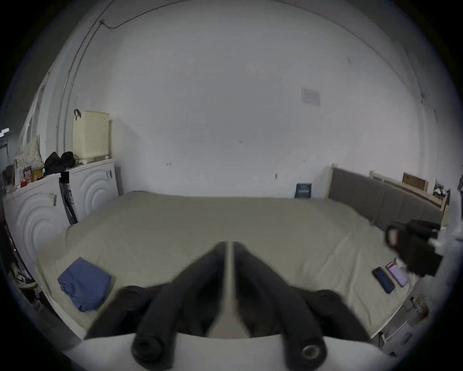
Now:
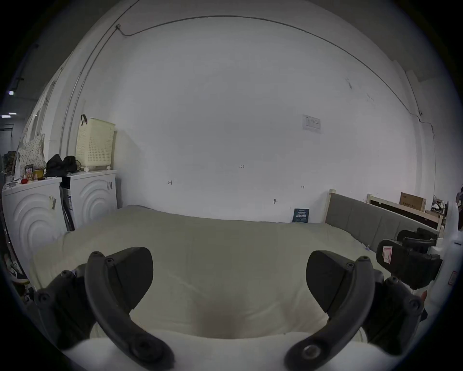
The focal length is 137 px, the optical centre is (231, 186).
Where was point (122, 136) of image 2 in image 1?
[118, 124]
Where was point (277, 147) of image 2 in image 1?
[275, 122]
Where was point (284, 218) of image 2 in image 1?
[286, 193]
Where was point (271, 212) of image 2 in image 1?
[273, 187]
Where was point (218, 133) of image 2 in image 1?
[214, 110]
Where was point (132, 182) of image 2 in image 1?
[131, 168]
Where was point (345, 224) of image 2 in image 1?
[349, 199]
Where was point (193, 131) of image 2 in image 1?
[189, 111]
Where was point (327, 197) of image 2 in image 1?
[329, 172]
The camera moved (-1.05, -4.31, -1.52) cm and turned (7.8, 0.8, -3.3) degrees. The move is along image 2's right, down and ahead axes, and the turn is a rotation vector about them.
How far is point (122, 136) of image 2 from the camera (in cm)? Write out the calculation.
In image 1: (118, 124)
Lens distortion: too large to triangulate
Estimated depth: about 110.6 cm
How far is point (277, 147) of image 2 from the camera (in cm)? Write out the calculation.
In image 1: (275, 122)
Lens distortion: too large to triangulate
Estimated depth: about 115.0 cm
